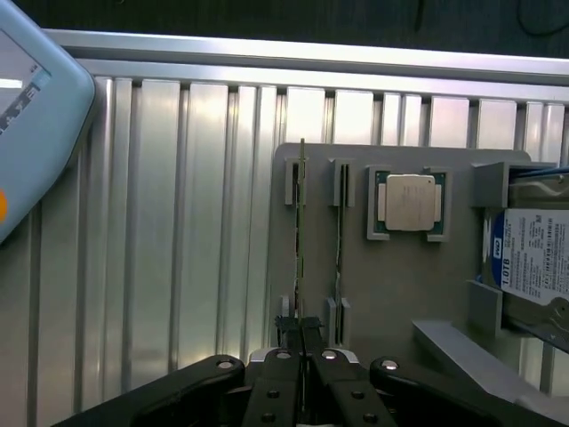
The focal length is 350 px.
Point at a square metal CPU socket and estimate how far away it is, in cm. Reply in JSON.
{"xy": [410, 204], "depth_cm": 26.9}
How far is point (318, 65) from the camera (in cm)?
28.9
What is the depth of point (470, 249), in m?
0.28
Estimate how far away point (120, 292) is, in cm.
29.2
